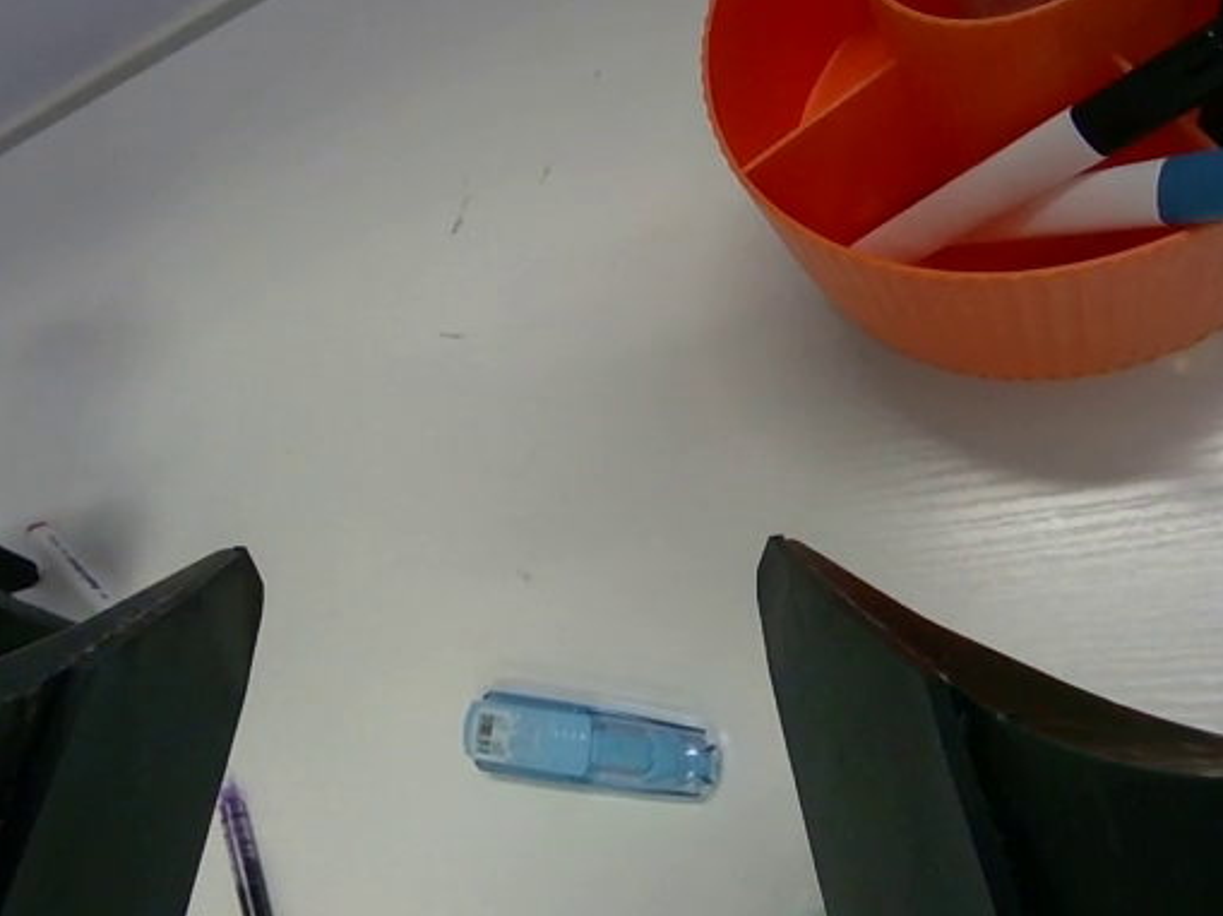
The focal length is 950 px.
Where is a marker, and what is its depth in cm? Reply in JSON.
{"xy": [1156, 92], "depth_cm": 17.3}
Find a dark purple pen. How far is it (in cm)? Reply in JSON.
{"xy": [260, 909], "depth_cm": 35.5}
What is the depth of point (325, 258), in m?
0.44
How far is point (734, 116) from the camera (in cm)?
24.7
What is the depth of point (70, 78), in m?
0.63
